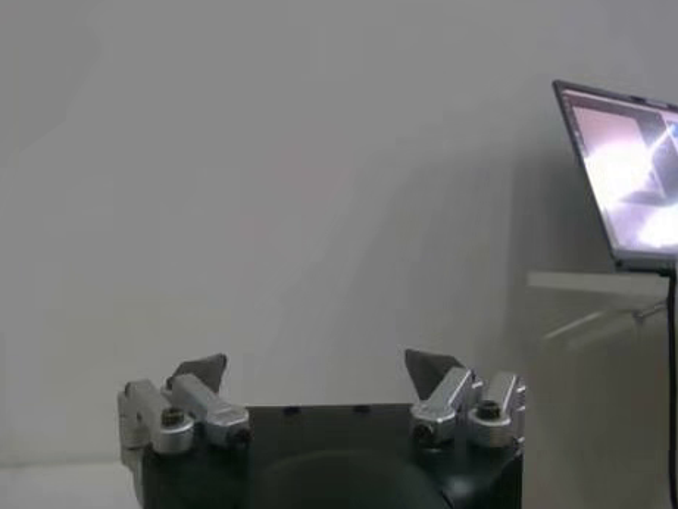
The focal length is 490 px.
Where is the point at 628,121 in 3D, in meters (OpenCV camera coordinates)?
(0.400, -0.184, 0.698)

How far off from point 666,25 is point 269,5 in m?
0.655

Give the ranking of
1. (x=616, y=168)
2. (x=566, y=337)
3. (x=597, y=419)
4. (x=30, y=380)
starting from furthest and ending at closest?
(x=597, y=419)
(x=616, y=168)
(x=566, y=337)
(x=30, y=380)

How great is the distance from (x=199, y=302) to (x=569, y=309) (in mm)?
528

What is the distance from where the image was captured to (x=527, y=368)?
0.698 meters

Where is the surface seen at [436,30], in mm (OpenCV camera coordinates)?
(125, -291, 640)

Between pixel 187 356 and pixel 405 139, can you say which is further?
pixel 405 139

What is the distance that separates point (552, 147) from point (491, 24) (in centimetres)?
19.2

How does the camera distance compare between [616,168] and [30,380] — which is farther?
[616,168]

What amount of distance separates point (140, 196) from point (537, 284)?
1.524 feet

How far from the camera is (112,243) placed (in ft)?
1.638

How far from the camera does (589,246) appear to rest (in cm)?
74.2

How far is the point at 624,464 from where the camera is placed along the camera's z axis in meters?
0.766

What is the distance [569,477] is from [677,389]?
1.132ft

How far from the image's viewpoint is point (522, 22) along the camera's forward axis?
0.691 metres

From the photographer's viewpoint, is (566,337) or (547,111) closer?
(566,337)

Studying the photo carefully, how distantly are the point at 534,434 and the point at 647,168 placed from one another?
0.395 metres

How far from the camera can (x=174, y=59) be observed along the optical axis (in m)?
0.515

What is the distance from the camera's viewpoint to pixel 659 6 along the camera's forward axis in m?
0.797

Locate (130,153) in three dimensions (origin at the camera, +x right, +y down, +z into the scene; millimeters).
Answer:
(-224, -108, 503)

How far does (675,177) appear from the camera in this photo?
2.262 feet

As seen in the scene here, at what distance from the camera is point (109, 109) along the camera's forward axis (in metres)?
0.494

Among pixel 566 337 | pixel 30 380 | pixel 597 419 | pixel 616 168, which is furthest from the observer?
pixel 597 419
